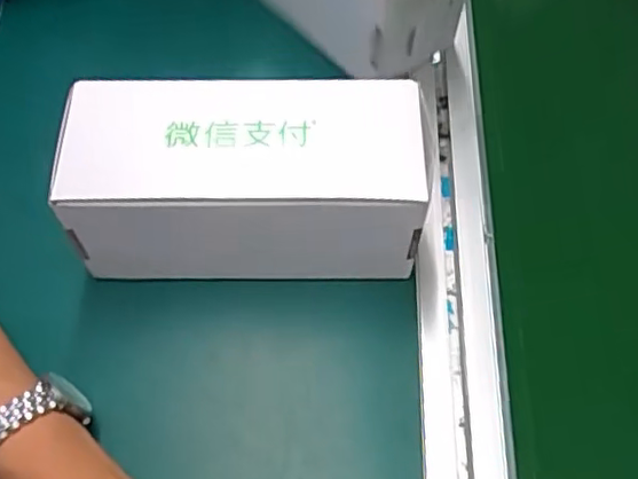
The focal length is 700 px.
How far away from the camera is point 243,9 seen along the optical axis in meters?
0.49

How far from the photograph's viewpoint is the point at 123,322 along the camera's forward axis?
393 mm

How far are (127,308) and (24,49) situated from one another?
219mm

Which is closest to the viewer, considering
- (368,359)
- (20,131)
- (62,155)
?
(62,155)

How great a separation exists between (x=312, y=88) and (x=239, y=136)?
47mm

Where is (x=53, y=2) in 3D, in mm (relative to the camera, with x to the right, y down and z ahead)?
(-190, -170, 492)

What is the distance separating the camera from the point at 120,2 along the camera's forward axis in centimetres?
50.4

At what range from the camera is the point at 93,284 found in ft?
1.32

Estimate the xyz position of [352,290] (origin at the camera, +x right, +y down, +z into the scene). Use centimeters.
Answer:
(1.9, 2.9, 40.1)

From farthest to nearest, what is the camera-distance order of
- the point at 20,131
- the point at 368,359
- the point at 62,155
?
1. the point at 20,131
2. the point at 368,359
3. the point at 62,155

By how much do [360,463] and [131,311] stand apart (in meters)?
0.15

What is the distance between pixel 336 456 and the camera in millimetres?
359

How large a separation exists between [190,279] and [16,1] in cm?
25.5

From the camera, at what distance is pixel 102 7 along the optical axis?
500mm

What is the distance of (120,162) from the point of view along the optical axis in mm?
335

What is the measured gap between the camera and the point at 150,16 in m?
0.51

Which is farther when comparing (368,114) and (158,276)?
(158,276)

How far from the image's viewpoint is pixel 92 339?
0.39 meters

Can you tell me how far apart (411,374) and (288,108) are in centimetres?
15.7

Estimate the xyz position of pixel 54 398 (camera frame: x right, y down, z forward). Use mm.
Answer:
(-126, 76, 328)

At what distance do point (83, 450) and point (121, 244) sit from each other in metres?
0.11

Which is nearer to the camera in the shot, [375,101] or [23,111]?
[375,101]

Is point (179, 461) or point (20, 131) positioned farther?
point (20, 131)
